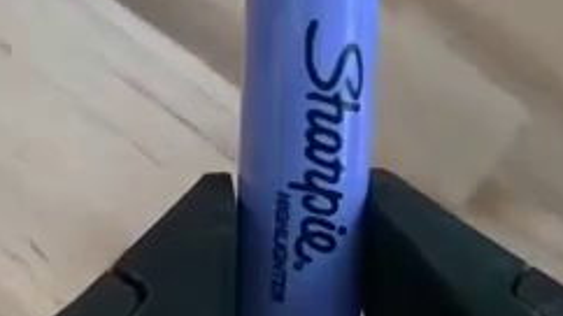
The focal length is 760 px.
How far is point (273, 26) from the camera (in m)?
0.089
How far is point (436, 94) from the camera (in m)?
0.218
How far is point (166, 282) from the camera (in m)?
0.072
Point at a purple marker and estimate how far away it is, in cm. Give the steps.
Location: (308, 121)
Endpoints: (244, 70), (372, 75)
Apparent size = sqrt((372 - 244)^2 + (75 - 70)^2) = 128 px
Physical size ≈ 1.5 cm
Depth = focal length * physical size / apparent size = 760 * 1.5 / 128 = 8.9 cm
